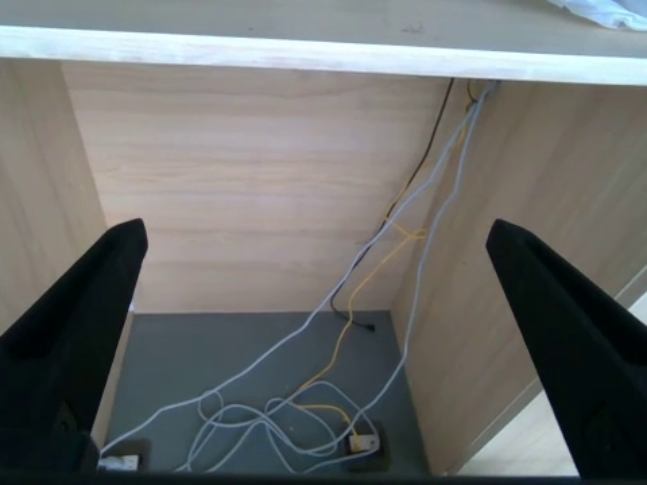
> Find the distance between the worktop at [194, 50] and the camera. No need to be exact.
28 cm
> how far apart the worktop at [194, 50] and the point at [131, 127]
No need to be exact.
63 cm
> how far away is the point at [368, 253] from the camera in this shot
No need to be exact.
114 cm
